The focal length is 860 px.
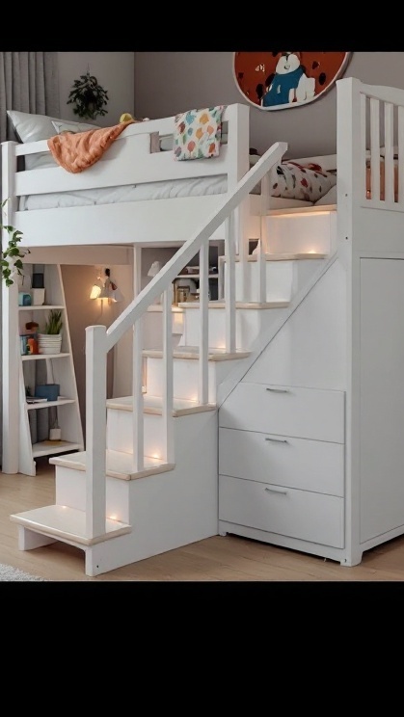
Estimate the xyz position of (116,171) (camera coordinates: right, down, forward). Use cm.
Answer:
(-40, -88, 402)

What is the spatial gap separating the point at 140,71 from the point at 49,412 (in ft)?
7.70

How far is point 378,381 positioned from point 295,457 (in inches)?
17.6

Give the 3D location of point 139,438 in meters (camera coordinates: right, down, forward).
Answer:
(-0.23, 0.30, 3.24)

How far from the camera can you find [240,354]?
3.56 metres

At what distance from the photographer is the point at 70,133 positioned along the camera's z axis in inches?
168

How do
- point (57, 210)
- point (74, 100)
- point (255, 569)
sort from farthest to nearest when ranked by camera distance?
point (74, 100) → point (57, 210) → point (255, 569)

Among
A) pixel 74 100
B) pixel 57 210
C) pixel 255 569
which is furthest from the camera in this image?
pixel 74 100

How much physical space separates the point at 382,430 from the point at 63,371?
93.4 inches

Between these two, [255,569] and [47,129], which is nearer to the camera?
[255,569]

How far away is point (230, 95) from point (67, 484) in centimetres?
274

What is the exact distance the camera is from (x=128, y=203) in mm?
3976

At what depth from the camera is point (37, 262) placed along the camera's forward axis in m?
4.84

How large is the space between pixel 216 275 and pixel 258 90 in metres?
1.11

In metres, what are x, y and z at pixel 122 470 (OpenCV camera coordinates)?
(-0.30, 0.42, 3.25)

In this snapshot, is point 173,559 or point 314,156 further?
point 314,156

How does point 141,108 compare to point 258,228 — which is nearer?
point 258,228

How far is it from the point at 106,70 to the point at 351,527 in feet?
11.8

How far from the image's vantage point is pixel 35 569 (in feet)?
10.6

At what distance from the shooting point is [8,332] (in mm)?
4853

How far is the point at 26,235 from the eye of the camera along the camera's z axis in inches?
182

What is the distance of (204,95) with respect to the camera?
5.26 metres

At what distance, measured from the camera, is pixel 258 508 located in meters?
3.56
